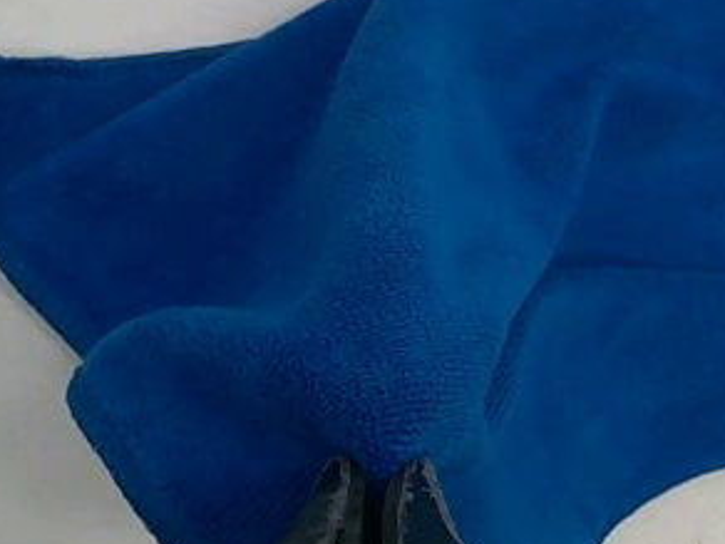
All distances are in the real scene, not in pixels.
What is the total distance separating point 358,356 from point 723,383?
0.17 metres

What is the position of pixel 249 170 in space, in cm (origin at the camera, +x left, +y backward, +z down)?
(2.9, -25.5, -2.6)

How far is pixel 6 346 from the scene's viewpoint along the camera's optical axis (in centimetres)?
25.0

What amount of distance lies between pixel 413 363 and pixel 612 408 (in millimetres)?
136

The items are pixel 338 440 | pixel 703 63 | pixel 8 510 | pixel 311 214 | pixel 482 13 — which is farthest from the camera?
pixel 703 63

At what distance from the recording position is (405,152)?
0.701ft

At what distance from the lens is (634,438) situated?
11.46 inches

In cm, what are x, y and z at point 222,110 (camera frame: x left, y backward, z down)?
(3.6, -25.5, -4.1)

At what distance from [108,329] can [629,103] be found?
16.7 cm

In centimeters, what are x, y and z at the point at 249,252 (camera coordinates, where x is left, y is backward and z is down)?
(2.8, -24.8, -0.5)

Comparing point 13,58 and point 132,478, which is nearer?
point 132,478

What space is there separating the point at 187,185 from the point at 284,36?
0.05 m

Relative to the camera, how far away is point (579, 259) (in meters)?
0.29

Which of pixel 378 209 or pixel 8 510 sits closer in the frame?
pixel 378 209

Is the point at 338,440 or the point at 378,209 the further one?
the point at 378,209

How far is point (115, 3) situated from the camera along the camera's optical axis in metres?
0.27

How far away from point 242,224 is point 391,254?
7.4 cm

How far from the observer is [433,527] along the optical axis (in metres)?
0.11

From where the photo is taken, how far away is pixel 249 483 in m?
0.17

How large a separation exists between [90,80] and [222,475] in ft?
0.42

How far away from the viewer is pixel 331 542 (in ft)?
0.34

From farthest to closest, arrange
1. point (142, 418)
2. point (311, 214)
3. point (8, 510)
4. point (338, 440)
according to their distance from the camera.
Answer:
1. point (8, 510)
2. point (311, 214)
3. point (142, 418)
4. point (338, 440)

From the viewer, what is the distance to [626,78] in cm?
29.4
